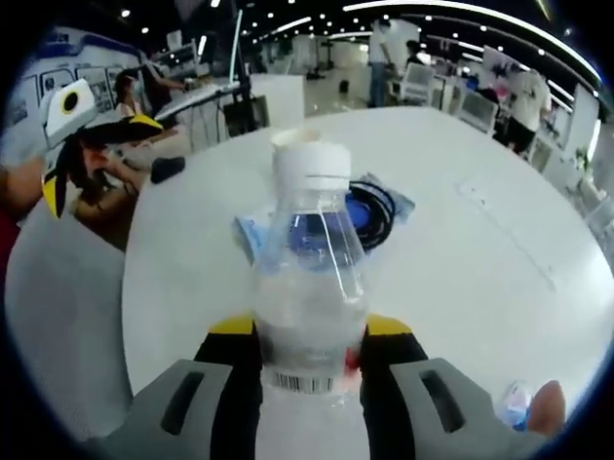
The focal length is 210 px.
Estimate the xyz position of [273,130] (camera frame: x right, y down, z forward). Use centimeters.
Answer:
(-9.2, -27.1, 51.1)

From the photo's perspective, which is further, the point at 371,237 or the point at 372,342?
the point at 371,237

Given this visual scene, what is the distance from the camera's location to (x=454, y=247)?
0.221m

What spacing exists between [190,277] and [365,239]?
0.208 metres

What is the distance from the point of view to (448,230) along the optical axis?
240 millimetres

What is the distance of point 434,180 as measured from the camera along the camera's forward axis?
12.58 inches

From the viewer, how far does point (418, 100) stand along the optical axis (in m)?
2.055

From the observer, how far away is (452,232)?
0.237 metres

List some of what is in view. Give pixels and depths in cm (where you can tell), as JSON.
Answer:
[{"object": "grey chair", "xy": [51, 318]}, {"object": "clear water bottle", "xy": [306, 288]}, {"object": "coil", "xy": [372, 212], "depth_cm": 24.4}]

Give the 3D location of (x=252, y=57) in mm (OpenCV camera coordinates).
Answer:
(-1236, -3868, 3314)

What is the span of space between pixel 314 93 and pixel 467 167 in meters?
4.580

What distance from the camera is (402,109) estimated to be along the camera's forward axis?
0.661 metres

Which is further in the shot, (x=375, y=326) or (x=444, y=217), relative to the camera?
(x=444, y=217)

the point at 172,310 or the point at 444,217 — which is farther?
the point at 444,217

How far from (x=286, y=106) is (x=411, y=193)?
71.64 inches

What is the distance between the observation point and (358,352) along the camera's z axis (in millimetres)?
78

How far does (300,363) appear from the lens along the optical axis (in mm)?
71

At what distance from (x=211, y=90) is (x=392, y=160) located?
0.543 metres
